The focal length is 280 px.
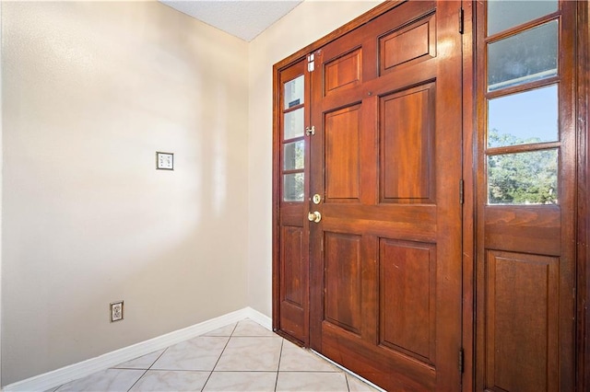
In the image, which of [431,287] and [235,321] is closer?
[431,287]

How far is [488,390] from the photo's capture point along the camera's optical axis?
3.89 feet

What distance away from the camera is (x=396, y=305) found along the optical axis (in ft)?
4.87

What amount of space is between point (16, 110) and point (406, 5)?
215 cm

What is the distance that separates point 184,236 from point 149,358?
83 cm

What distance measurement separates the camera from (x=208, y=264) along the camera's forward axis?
2.26 meters

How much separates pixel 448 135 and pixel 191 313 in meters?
2.12

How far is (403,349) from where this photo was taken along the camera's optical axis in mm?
1455

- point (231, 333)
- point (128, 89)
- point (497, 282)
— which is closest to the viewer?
point (497, 282)

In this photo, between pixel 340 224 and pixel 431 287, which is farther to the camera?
pixel 340 224

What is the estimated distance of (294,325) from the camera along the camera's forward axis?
2057 mm

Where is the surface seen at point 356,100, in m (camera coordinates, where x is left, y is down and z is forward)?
(-0.37, -0.57, 1.66)

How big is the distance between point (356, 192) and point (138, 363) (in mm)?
1776

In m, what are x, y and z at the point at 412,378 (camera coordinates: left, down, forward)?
(-0.60, 0.93, 1.40)

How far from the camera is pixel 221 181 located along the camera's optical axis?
7.72 ft

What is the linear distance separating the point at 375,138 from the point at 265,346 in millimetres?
1624

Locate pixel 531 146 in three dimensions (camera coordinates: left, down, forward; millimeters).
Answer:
(-930, -194, 1088)

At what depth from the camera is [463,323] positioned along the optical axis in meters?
1.24

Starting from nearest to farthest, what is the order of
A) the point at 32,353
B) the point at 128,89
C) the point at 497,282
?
the point at 497,282, the point at 32,353, the point at 128,89

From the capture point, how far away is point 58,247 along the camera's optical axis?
63.4 inches

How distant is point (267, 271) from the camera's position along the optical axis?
233 cm

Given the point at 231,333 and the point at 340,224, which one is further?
the point at 231,333

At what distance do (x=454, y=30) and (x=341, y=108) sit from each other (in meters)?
0.68
